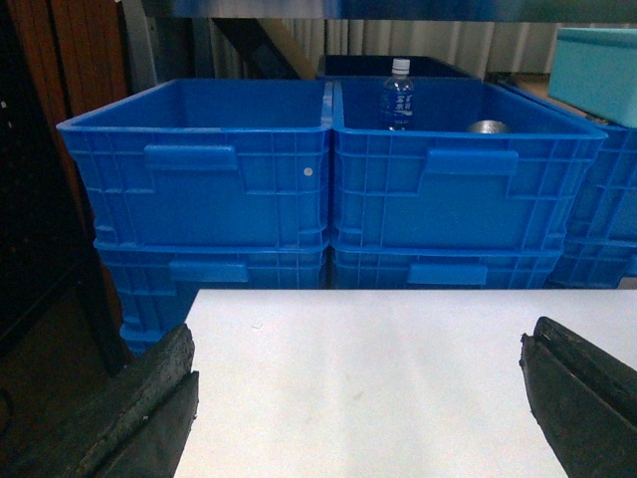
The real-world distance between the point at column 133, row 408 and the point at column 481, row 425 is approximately 36 centimetres.
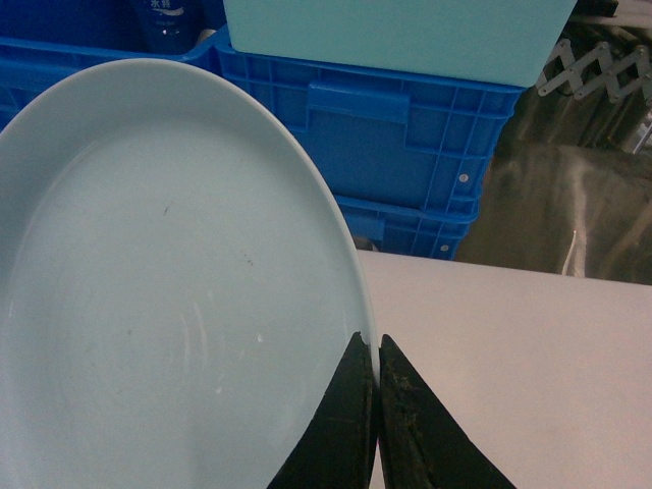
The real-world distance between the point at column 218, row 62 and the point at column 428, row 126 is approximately 23 centimetres.
